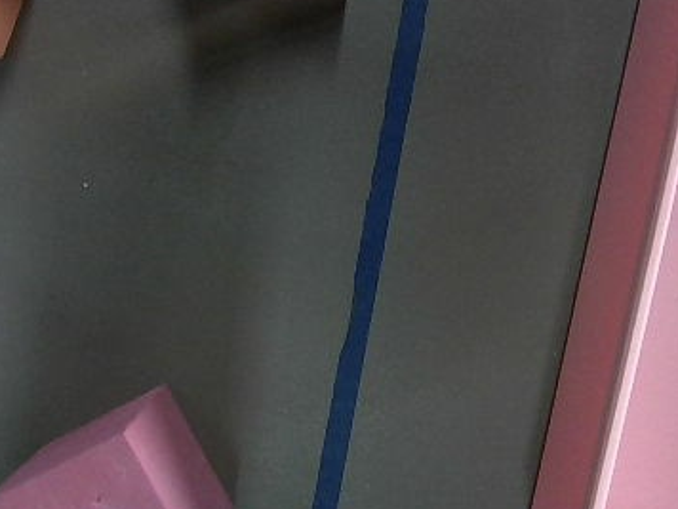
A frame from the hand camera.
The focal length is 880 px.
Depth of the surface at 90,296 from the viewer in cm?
36.3 centimeters
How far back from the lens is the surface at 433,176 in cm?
35.0 centimeters
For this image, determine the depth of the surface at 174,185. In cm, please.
35.6 centimeters
